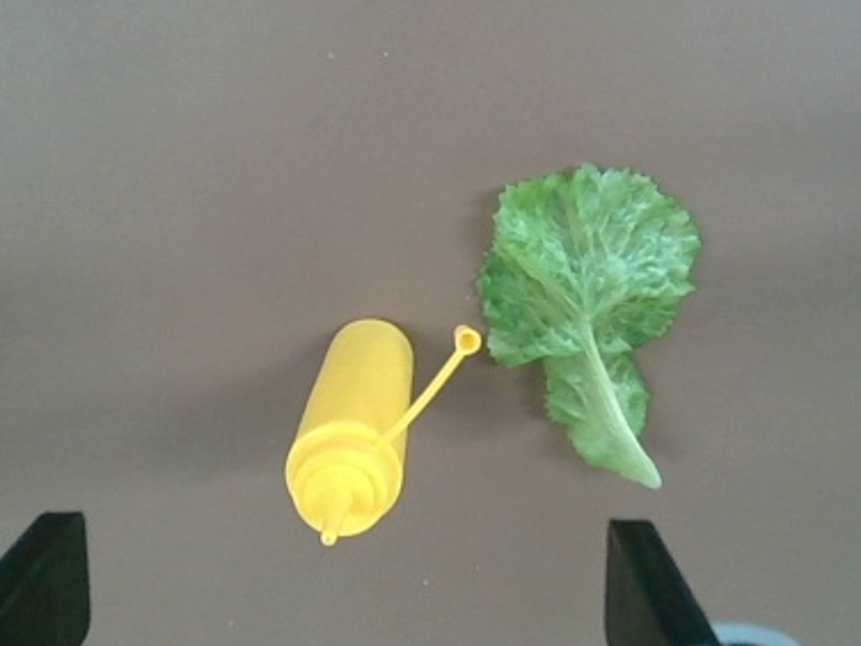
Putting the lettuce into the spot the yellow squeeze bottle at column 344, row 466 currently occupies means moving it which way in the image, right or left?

left

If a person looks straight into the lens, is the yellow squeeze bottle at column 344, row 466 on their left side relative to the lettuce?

no

